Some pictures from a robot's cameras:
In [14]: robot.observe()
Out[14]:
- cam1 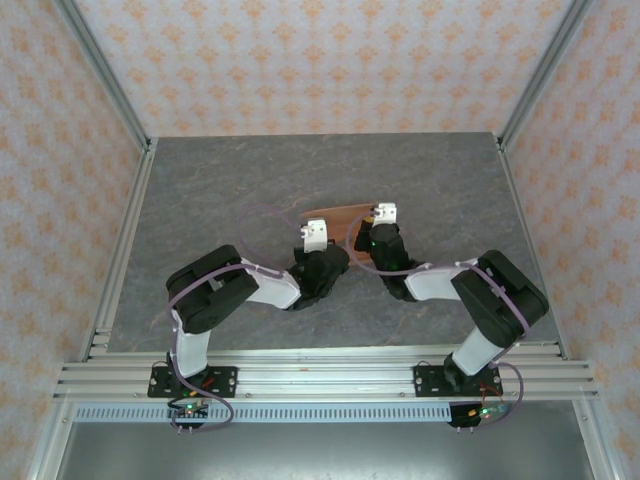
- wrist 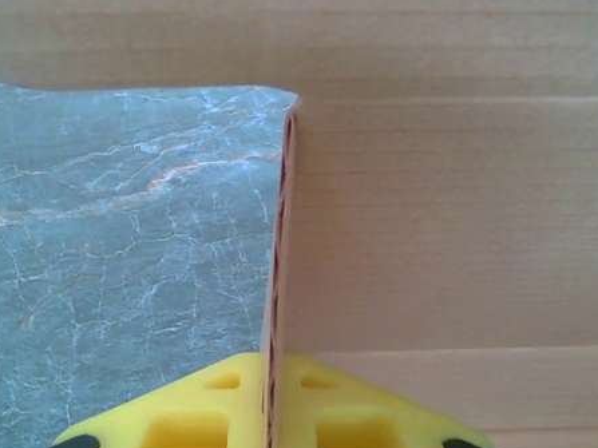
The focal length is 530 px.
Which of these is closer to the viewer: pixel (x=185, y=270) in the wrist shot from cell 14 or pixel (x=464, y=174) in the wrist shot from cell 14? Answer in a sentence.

Pixel (x=464, y=174) in the wrist shot from cell 14 is nearer the lens.

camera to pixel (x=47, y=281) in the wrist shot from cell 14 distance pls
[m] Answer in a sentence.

That's 0.202 m.

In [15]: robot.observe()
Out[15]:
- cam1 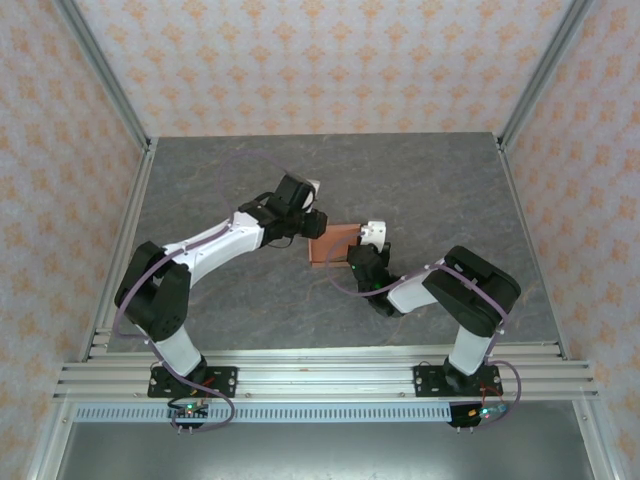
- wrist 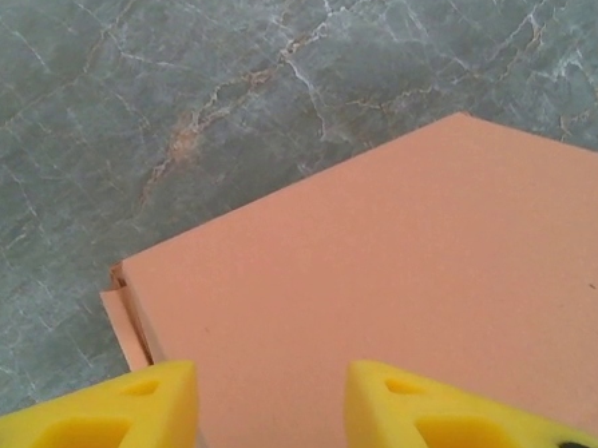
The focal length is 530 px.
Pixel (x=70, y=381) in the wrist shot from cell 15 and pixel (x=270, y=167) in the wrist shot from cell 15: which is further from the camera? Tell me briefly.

Probably pixel (x=270, y=167) in the wrist shot from cell 15.

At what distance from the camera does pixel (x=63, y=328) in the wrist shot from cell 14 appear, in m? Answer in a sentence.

That's 0.189 m.

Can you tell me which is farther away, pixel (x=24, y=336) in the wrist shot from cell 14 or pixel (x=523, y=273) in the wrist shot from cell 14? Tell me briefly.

Pixel (x=24, y=336) in the wrist shot from cell 14, by depth.

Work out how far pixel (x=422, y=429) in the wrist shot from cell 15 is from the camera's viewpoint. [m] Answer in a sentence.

The depth is 0.073 m.

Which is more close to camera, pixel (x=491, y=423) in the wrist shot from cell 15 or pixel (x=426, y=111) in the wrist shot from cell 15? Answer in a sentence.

Pixel (x=491, y=423) in the wrist shot from cell 15 is closer to the camera.

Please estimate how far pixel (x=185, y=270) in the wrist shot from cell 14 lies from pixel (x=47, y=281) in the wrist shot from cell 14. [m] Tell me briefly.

approx 0.054 m

